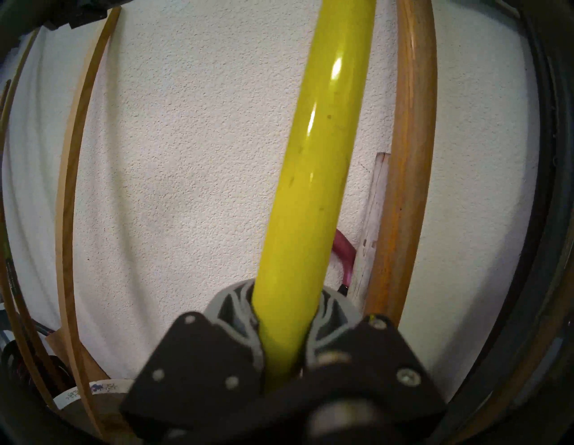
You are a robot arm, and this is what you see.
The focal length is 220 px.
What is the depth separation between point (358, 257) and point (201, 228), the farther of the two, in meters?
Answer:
0.067
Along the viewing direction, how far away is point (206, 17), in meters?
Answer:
0.227
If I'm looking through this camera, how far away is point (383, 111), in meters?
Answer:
0.221
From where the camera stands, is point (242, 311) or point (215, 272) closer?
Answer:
point (242, 311)
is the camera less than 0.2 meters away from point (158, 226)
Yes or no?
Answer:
no
